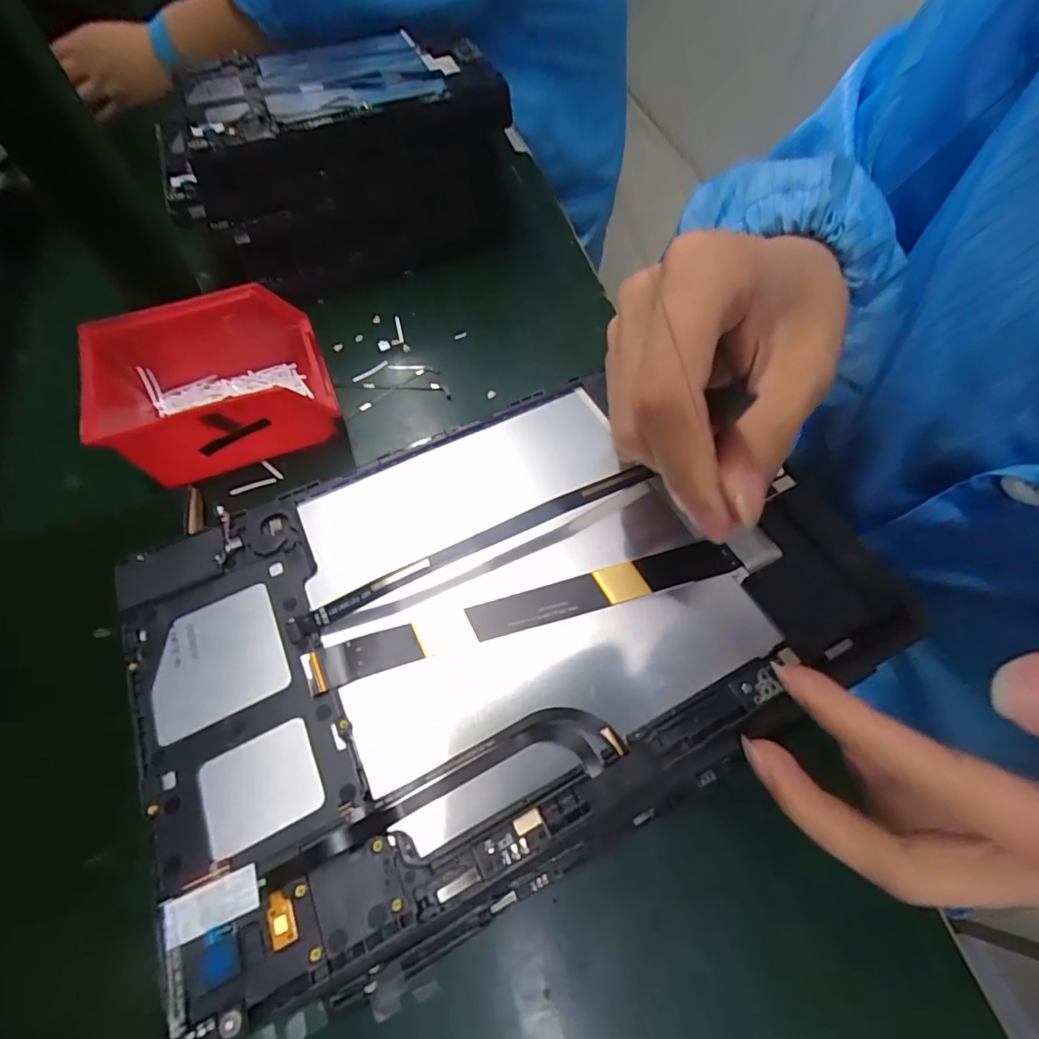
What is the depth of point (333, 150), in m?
0.396
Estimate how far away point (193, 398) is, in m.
0.330
